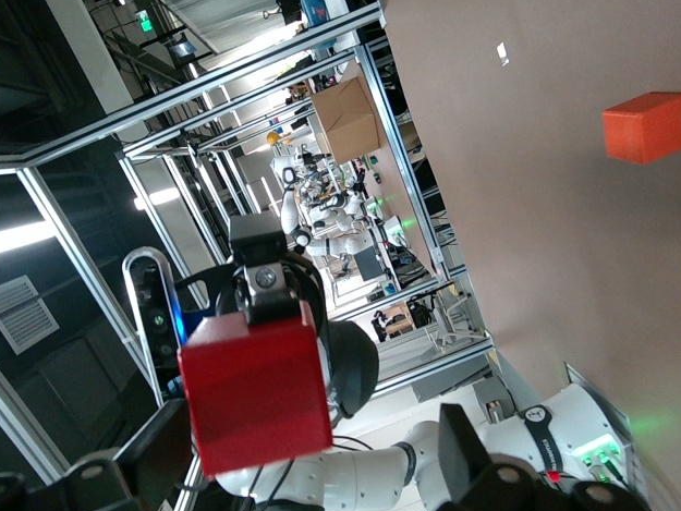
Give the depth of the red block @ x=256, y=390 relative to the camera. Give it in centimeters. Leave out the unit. 14.4
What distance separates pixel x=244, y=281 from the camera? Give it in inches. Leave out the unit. 9.0
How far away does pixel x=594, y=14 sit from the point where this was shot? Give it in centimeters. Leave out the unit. 43.6
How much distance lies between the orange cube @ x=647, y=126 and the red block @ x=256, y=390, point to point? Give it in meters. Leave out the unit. 0.412
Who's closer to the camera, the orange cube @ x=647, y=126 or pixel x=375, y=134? orange cube @ x=647, y=126
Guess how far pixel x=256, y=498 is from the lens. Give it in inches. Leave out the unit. 22.8
